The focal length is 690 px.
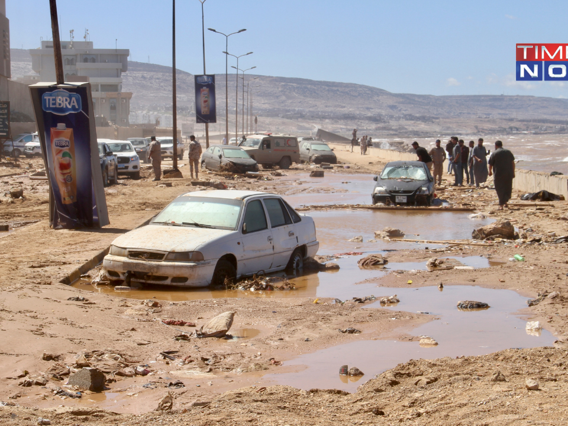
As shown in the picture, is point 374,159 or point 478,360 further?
point 374,159

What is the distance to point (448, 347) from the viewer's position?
6403mm

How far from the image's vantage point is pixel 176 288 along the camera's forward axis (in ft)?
29.8

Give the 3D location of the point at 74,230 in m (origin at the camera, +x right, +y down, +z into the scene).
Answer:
(-4.16, 0.35, 13.64)

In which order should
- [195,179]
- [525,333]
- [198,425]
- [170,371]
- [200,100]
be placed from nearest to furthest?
[198,425] → [170,371] → [525,333] → [195,179] → [200,100]

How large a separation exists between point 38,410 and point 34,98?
988 cm

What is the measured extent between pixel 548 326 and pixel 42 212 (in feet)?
43.9

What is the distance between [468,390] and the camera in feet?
15.6

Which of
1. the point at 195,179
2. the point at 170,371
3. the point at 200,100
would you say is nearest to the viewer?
the point at 170,371

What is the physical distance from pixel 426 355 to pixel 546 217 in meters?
11.7

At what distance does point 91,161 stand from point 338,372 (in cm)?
909

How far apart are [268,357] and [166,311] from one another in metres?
2.10

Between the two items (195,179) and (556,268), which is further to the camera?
(195,179)

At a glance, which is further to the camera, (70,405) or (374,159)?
(374,159)

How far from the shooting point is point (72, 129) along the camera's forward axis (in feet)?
43.3

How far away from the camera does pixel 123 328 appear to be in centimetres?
672

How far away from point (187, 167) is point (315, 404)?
33.2m

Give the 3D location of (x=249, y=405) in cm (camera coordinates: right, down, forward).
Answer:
(-22, 126, 454)

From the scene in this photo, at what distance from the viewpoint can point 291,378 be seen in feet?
18.0

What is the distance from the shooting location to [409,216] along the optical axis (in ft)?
59.3

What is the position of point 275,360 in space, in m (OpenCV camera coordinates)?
(-0.07, 1.27, 5.94)

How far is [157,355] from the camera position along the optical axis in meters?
5.94

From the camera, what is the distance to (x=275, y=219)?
1041cm
